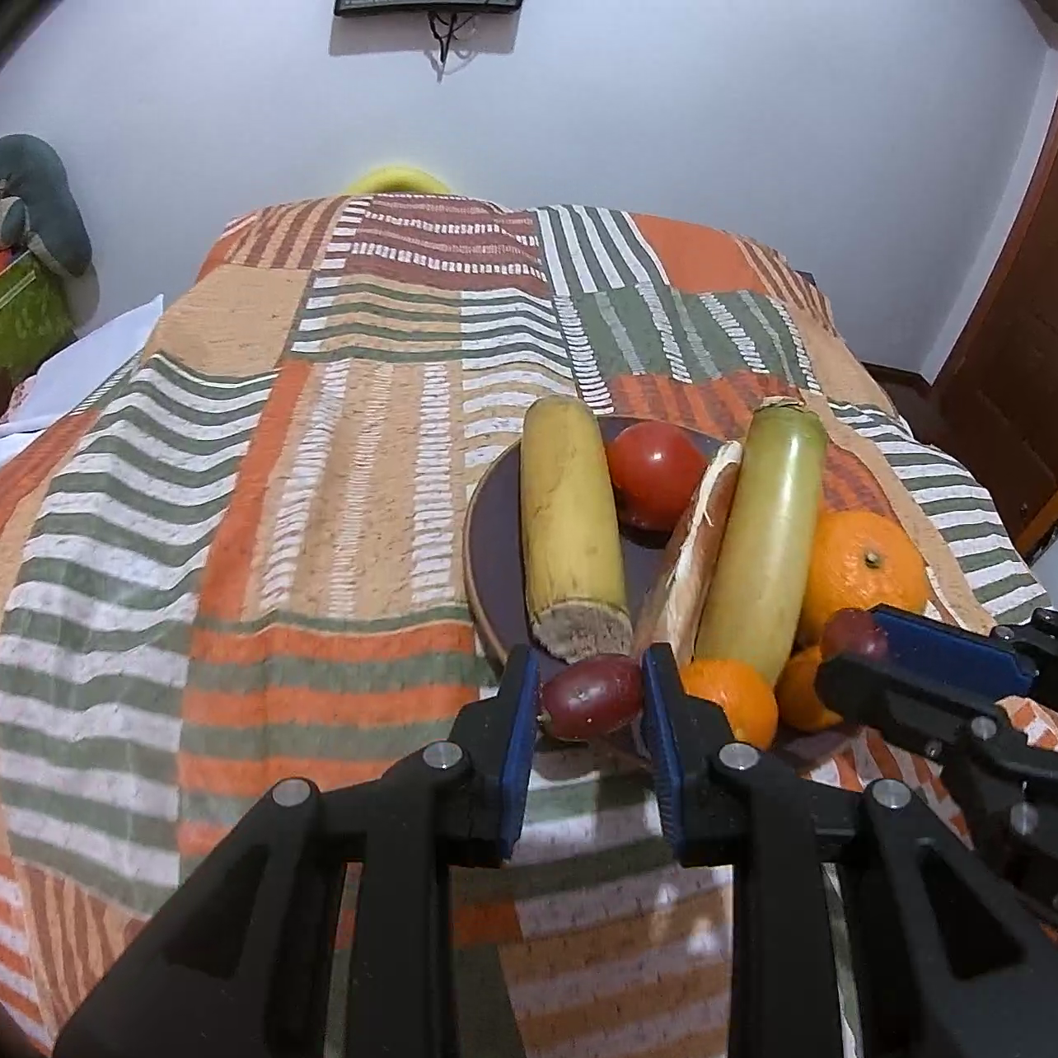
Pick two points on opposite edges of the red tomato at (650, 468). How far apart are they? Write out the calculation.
True span ≈ 4.7 cm
Endpoints: (625, 521), (672, 425)
Span in the image = sqrt((672 - 625)^2 + (521 - 425)^2) = 107 px
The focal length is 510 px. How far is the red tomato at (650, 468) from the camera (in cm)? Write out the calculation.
Depth = focal length * true span / span in the image = 510 * 4.7 / 107 = 22.4 cm
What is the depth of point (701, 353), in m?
0.361
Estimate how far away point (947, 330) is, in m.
1.646
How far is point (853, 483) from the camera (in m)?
0.296
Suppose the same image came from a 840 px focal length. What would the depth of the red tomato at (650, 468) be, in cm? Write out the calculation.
Depth = focal length * true span / span in the image = 840 * 4.7 / 107 = 36.9 cm
